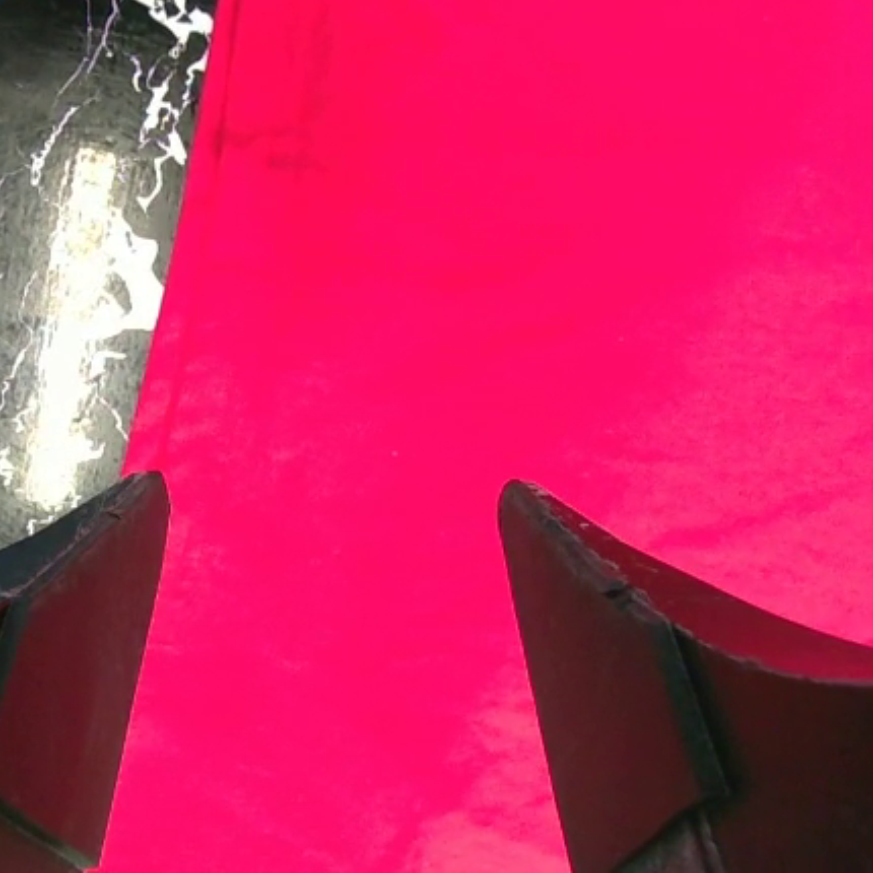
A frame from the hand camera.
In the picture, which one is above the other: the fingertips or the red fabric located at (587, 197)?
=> the red fabric located at (587, 197)
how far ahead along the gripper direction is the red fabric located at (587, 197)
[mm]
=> 134
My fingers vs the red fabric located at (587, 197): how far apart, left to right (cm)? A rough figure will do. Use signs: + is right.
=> +8
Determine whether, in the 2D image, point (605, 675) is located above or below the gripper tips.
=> below
